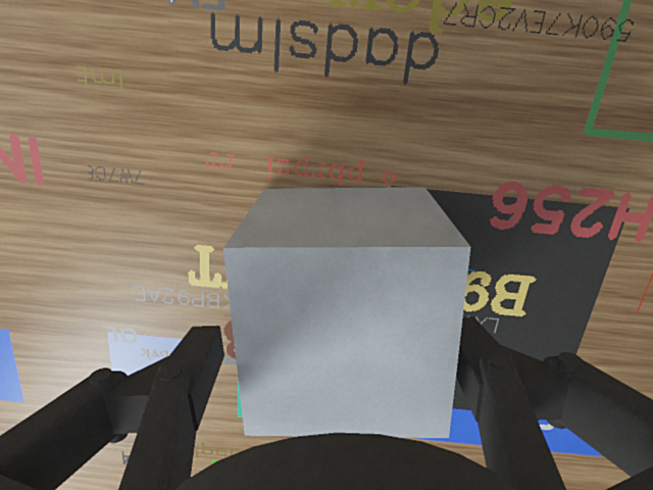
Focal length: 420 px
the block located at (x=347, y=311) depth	8.8 centimeters
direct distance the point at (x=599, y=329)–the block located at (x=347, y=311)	10.4 centimeters
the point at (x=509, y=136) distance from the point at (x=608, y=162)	3.0 centimeters
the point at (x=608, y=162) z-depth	12.2 centimeters
